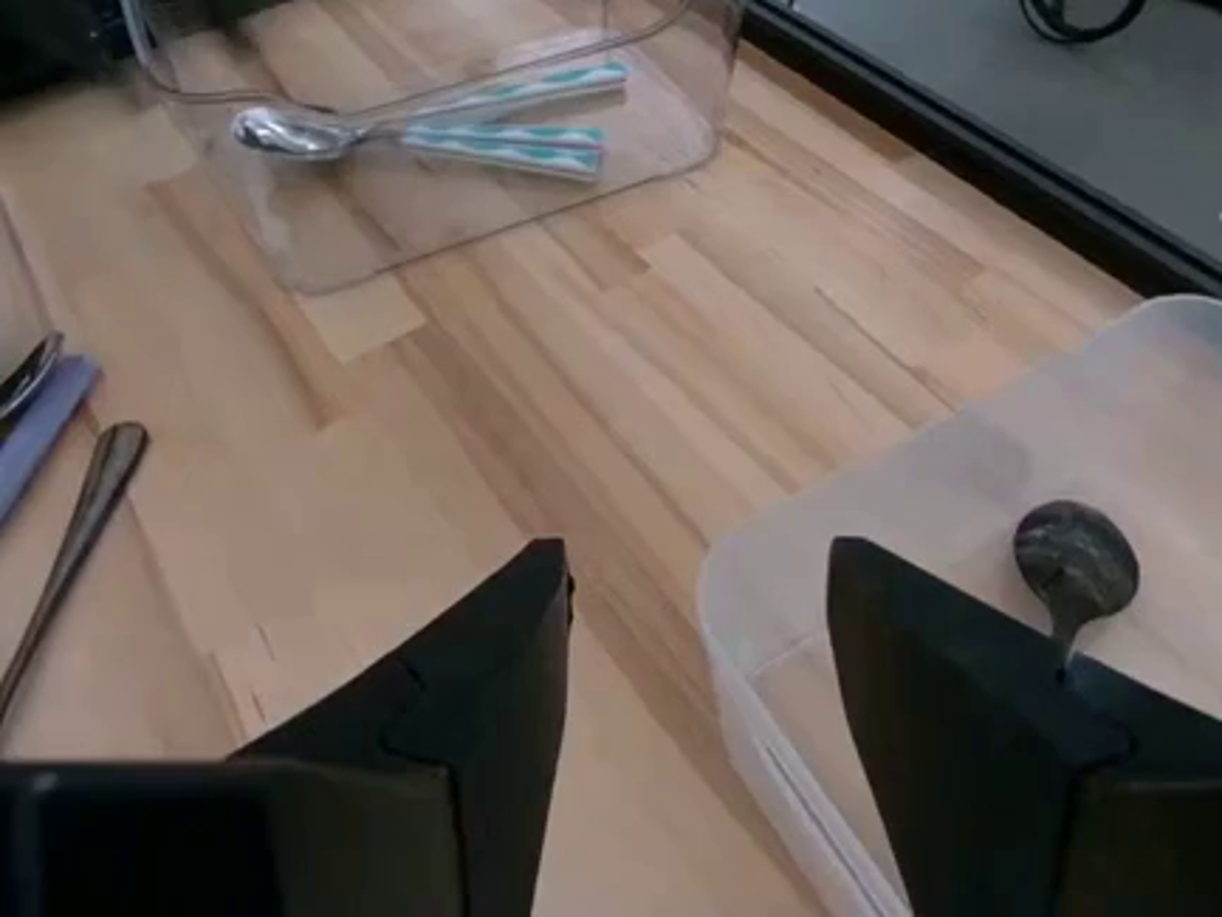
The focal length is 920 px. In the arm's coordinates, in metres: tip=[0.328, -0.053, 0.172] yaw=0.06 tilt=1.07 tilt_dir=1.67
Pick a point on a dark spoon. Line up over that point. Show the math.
Dark spoon: at (1079, 565)
Spot straight below the gripper: below the picture
Error right in the picture ≈ 0.129 m
Error up in the picture ≈ 0.100 m
Picture right, in the arm's axes = (cos(yaw), sin(yaw)) = (cos(0.06), sin(0.06)) = (0.998, 0.060)
Picture up, in the arm's axes = (-sin(yaw), cos(yaw)) = (-0.060, 0.998)
Move = error right × picture right + error up × picture up = 0.129 × (0.998, 0.060) + 0.100 × (-0.060, 0.998) = (0.123, 0.108) m
Goal = tip + move = (0.328, -0.053) + (0.123, 0.108) = (0.451, 0.055) m
Length of the move = √(0.123² + 0.108²) = 0.164 m
Lined up to begin with (within 0.02 m)? 0.164 ≥ 0.02, so no
